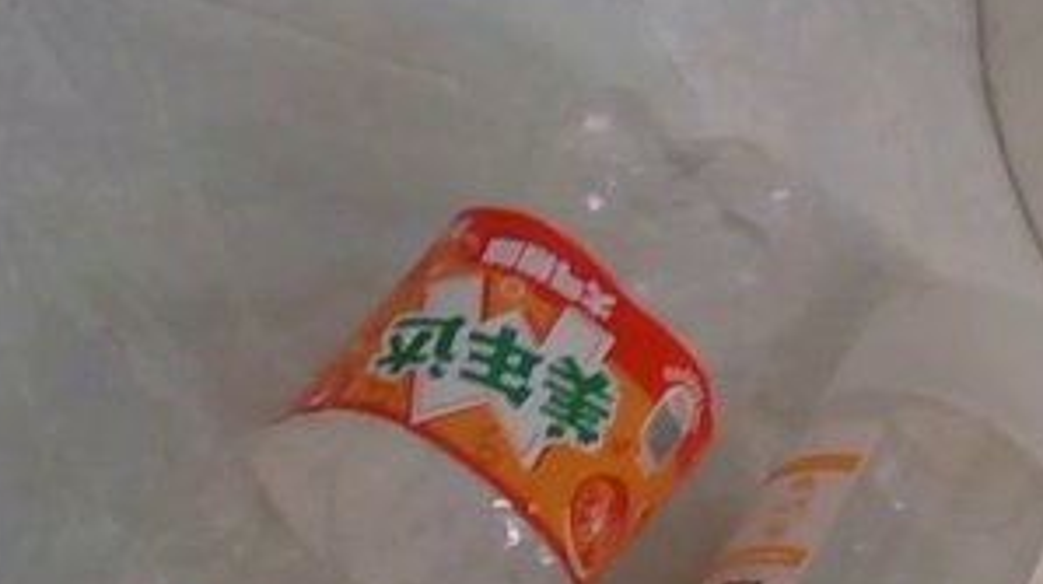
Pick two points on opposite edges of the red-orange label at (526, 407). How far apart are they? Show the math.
Physical size ~ 4.9 cm
Edges: (392, 290), (650, 516)
Apparent size = sqrt((650 - 392)**2 + (516 - 290)**2) = 343 px
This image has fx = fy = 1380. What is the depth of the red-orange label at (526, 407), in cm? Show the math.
Distance from the camera = focal length * physical size / apparent size = 1380 * 4.9 / 343 = 19.7 cm
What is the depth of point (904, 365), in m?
0.265
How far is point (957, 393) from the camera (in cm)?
25.5
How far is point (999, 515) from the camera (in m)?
0.242
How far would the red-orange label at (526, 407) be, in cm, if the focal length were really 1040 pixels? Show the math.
Distance from the camera = focal length * physical size / apparent size = 1040 * 4.9 / 343 = 14.9 cm
